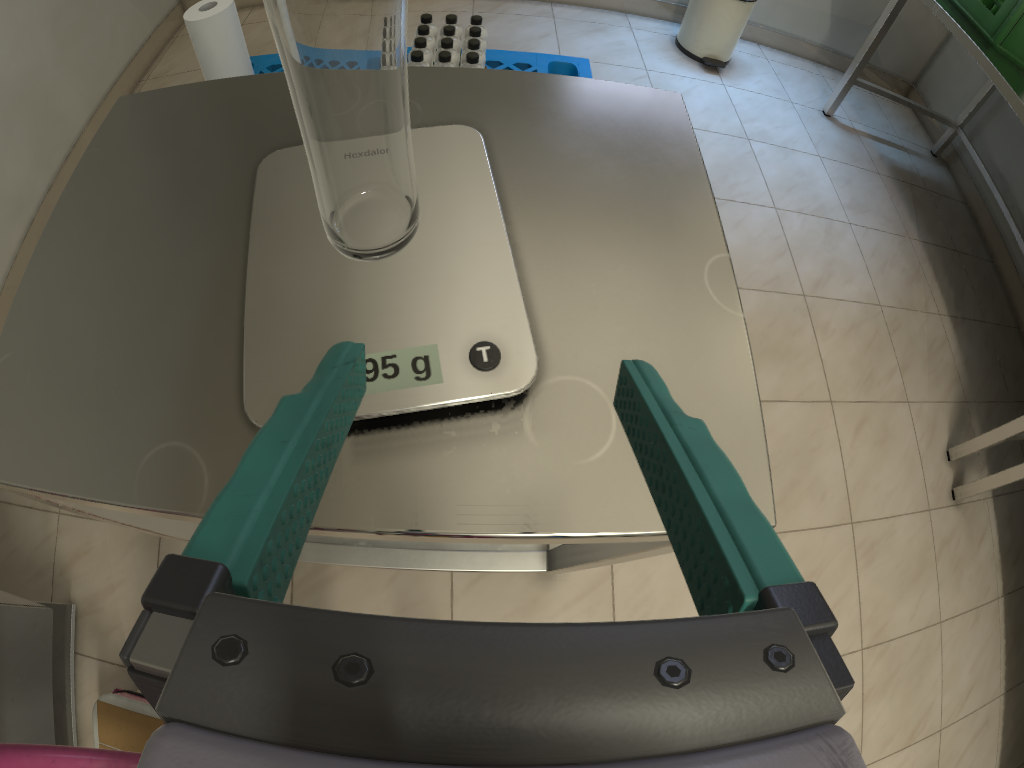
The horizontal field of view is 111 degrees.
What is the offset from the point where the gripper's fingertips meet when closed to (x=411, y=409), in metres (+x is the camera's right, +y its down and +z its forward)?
(-0.048, 0.017, 0.111)

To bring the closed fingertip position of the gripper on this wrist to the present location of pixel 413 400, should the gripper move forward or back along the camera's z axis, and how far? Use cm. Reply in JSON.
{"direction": "forward", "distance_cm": 11.2}

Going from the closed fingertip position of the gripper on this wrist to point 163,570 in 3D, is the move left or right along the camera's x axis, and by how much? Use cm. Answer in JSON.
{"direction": "left", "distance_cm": 4.8}

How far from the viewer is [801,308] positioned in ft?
4.426

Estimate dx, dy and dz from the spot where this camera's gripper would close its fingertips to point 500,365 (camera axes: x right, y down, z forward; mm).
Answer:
(0, -7, 125)

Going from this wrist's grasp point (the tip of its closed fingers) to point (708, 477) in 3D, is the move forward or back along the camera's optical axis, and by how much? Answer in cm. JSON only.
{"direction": "back", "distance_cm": 5.9}

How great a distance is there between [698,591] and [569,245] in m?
0.289

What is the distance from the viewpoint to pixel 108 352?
0.948ft

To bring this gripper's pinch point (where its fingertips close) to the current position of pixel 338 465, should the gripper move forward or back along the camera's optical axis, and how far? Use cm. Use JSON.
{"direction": "forward", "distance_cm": 11.2}

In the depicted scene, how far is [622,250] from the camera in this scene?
35.4 cm

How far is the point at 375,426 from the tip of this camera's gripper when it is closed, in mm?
145

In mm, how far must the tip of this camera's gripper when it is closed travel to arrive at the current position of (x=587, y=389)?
153

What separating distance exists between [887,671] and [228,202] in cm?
159.7

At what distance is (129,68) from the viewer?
1429mm

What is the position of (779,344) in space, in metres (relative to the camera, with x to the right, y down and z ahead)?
(0.717, -0.106, 1.293)

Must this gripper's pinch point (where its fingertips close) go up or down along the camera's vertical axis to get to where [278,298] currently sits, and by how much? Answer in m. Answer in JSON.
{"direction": "up", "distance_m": 0.048}

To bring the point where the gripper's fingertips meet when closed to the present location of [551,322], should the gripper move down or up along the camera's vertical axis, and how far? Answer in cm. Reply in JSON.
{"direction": "up", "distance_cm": 3.5}

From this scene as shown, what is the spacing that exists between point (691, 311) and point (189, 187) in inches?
15.40

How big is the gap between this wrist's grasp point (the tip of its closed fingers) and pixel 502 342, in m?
0.132

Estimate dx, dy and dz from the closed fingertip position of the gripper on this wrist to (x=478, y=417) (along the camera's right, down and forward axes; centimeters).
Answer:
(-1.3, 2.2, 13.1)
